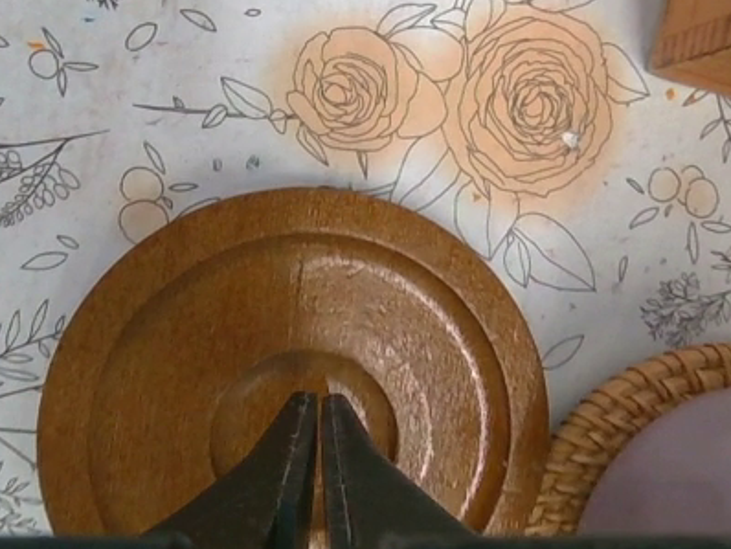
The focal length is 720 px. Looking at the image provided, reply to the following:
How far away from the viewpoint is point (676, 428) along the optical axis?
15.4cm

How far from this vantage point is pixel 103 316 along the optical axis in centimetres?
13.9

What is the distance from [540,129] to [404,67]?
0.03 metres

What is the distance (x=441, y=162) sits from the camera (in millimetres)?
160

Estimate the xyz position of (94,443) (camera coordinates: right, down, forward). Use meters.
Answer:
(-0.056, 0.035, 0.142)

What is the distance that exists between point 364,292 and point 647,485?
0.07 m

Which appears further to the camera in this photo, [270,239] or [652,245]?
[652,245]

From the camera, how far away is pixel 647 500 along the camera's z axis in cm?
14.2

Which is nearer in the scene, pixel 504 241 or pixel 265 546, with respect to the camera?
pixel 265 546

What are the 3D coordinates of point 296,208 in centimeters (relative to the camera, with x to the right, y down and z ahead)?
(-1.4, -1.3, 14.4)

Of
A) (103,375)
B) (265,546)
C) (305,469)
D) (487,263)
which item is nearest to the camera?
(265,546)

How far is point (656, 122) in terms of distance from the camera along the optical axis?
0.555 feet

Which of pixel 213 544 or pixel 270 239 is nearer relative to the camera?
pixel 213 544

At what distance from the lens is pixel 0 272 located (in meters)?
0.14

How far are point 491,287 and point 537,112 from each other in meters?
0.04

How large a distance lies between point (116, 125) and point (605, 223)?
110 millimetres

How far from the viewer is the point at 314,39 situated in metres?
0.15

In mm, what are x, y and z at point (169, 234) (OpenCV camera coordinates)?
(-38, -8, 139)

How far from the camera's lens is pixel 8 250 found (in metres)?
0.14

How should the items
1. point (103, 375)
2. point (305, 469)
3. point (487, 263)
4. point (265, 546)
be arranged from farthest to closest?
1. point (487, 263)
2. point (103, 375)
3. point (305, 469)
4. point (265, 546)

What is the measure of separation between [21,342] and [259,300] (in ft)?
0.17

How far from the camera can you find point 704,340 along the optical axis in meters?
0.18
